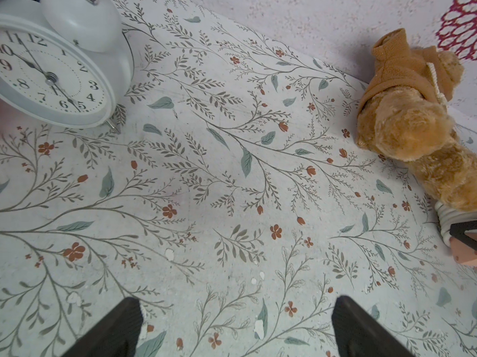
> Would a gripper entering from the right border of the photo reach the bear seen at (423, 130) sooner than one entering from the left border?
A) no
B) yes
B
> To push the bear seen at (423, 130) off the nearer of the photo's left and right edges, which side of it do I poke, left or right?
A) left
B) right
A
